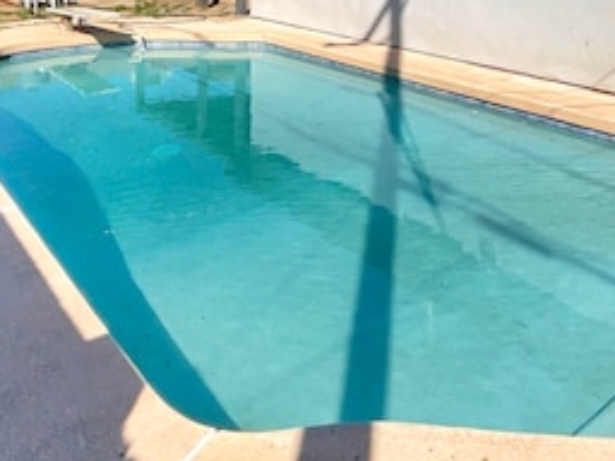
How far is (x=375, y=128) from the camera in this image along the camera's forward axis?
887cm

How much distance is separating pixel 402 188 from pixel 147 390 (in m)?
4.08

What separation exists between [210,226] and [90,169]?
2.00m

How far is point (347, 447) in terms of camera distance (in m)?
2.75

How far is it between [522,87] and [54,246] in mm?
5617

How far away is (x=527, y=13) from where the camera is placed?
9.96m

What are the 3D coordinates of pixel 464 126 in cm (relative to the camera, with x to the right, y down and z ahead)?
(158, -104, 866)

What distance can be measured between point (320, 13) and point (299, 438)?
12.6 m

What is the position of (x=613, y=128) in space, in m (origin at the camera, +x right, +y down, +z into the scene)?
(2.68, -0.88, 7.43)

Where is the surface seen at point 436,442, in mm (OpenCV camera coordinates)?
(401, 638, 2783)

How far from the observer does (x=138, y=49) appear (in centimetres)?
1367

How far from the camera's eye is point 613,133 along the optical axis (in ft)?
24.3

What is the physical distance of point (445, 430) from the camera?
2870 millimetres

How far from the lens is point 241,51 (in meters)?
13.7

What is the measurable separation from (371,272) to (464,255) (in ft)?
2.05

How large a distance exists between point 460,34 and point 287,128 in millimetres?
3420

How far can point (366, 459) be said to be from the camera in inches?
106

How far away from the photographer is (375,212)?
6.43 m
